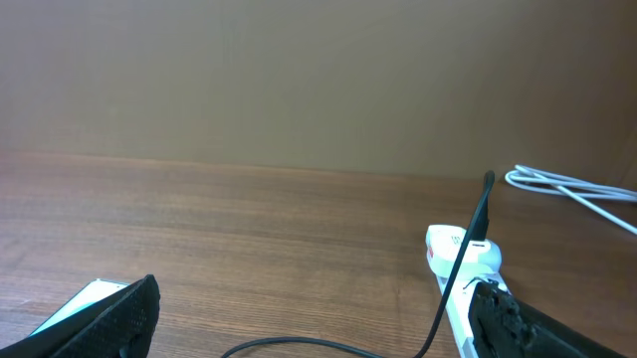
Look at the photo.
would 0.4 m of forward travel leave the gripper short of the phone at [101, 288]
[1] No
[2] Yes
1
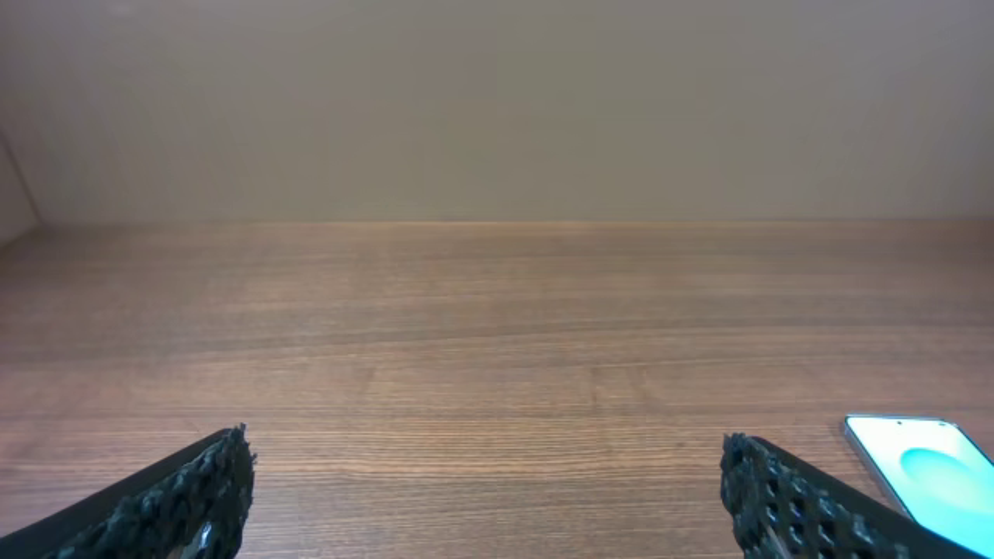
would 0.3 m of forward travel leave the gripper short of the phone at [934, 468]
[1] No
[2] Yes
1
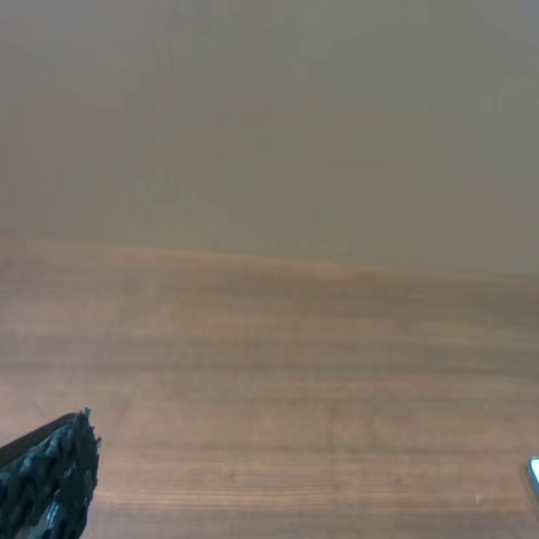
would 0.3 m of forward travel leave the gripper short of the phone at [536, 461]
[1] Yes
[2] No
2
